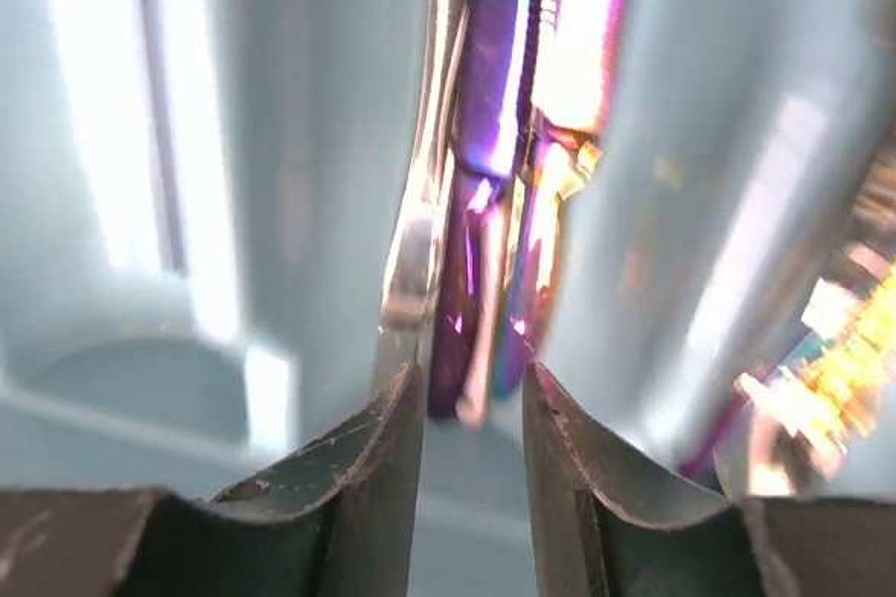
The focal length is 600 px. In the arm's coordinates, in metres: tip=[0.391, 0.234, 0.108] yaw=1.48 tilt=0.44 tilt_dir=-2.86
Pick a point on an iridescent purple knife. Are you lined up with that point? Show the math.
Iridescent purple knife: pixel (496, 73)
Going straight down, the gripper lands at: (509, 262)
Gap right in the image: about -0.006 m
Gap up in the image: about 0.064 m
Image right, in the arm's axes = (cos(yaw), sin(yaw)) = (cos(1.48), sin(1.48)) = (0.091, 0.996)
Image up, in the arm's axes = (-sin(yaw), cos(yaw)) = (-0.996, 0.091)
Move = gap right * image right + gap up * image up = -0.006 * (0.091, 0.996) + 0.064 * (-0.996, 0.091) = (-0.064, 0.000) m
New position = tip + move = (0.391, 0.234) + (-0.064, 0.000) = (0.327, 0.234) m
Length of the move = sqrt((-0.064)^2 + 0.000^2) = 0.064 m
Lined up (within 0.02 m)? 0.064 >= 0.02, so no
